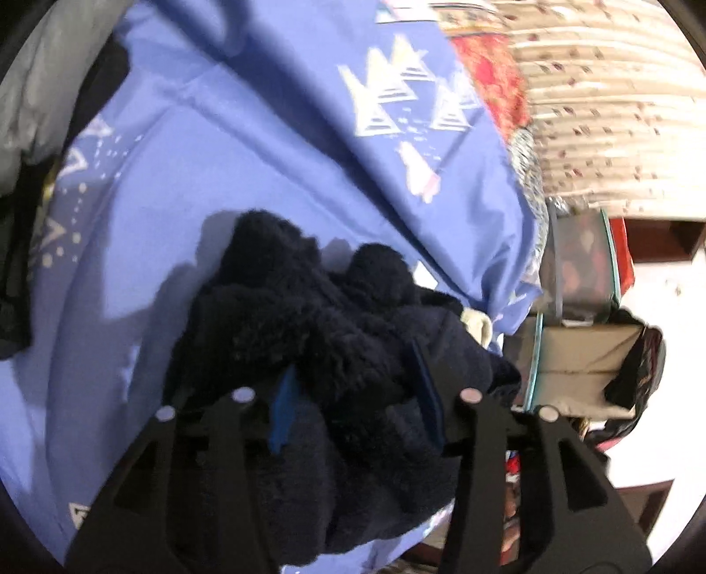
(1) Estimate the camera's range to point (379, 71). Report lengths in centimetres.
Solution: 20.6 centimetres
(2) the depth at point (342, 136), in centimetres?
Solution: 22.0 centimetres
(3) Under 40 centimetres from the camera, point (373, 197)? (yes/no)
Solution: yes
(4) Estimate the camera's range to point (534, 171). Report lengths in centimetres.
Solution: 50.2 centimetres
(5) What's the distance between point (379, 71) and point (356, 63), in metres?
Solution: 0.027 metres
